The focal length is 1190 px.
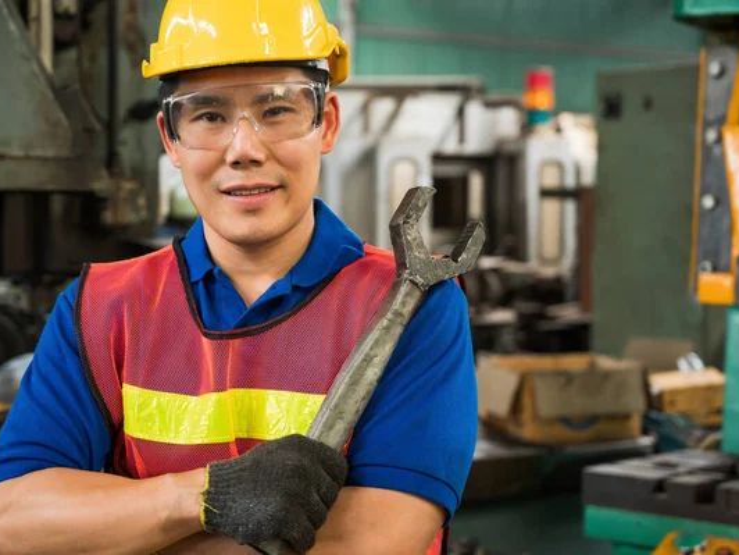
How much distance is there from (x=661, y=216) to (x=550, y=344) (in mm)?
3036

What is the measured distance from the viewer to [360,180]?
813 cm

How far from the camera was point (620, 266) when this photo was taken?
6.07 metres

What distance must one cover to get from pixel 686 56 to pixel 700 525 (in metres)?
14.6

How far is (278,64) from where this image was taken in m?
1.61

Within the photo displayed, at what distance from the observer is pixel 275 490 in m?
1.39

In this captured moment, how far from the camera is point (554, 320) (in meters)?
8.81

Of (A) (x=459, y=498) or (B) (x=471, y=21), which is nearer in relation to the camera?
(A) (x=459, y=498)

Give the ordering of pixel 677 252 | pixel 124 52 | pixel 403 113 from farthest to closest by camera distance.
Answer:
pixel 403 113 → pixel 677 252 → pixel 124 52

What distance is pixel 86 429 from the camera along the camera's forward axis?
161 cm

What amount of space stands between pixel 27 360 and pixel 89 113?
72cm

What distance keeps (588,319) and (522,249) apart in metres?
0.80

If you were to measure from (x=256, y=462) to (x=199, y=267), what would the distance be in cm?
37

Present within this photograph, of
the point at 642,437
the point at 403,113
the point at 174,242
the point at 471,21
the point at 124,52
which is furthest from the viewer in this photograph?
the point at 471,21

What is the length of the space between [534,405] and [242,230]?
313 centimetres

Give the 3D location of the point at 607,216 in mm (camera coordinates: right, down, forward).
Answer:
(1217, -312, 6084)

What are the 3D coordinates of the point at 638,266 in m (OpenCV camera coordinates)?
(1.36, -0.06, 6.02)

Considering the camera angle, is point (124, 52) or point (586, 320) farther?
point (586, 320)

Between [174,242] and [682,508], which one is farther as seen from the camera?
[682,508]

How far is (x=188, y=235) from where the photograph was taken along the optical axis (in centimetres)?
176

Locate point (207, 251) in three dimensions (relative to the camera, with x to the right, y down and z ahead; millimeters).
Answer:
(-232, -38, 1712)

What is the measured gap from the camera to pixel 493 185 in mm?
9107

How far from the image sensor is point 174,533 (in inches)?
57.9
